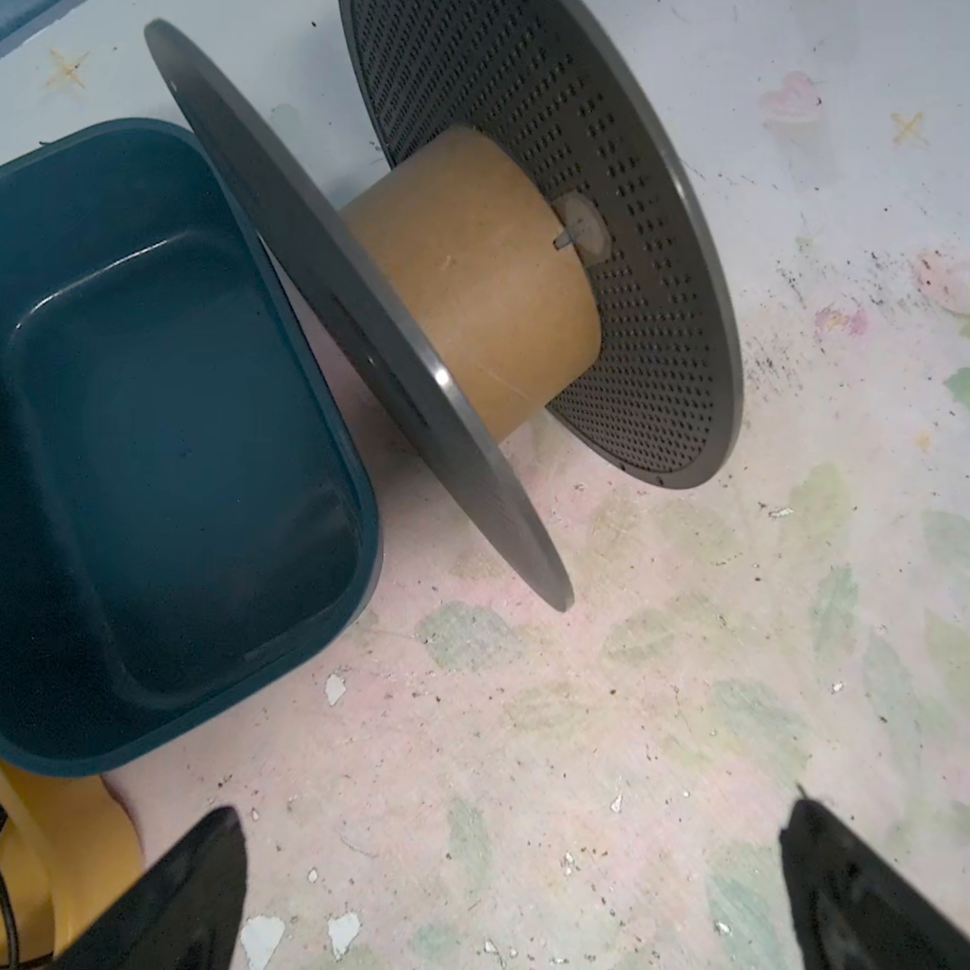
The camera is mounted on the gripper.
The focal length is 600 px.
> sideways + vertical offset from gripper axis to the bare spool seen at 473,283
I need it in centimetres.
0.8 left; 5.8 up
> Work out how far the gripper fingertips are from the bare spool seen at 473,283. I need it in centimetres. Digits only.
12.7
